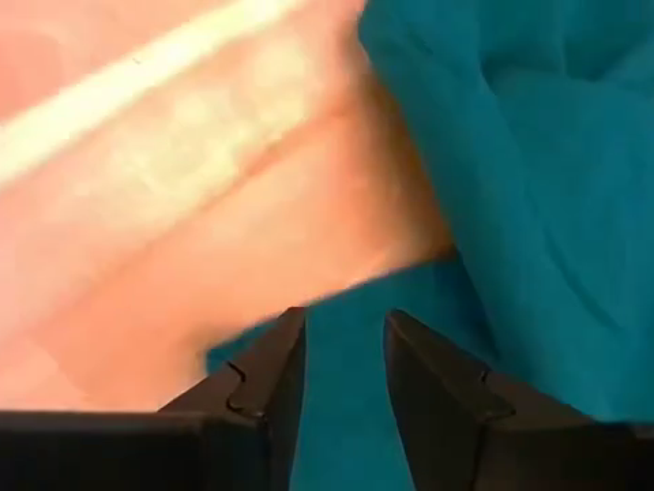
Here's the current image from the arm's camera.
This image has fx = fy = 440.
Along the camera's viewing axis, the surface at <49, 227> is 110 millimetres out.
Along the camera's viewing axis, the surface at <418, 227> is 169 millimetres out.
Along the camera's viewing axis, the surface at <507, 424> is 57 millimetres out.
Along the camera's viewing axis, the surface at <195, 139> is 128 millimetres out.
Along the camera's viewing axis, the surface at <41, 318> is 108 millimetres out.
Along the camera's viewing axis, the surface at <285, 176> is 142 millimetres out.
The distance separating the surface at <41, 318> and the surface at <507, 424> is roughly 109 millimetres.
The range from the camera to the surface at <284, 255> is 142 millimetres.
